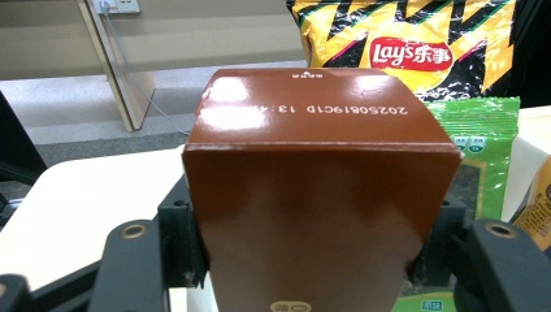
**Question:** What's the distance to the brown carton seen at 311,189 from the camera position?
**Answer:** It's about 2.2 in away.

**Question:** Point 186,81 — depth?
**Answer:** Somewhere near 77.9 in.

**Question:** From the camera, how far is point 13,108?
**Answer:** I'd estimate 65.0 in.

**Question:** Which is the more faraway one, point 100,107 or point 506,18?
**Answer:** It's point 100,107.

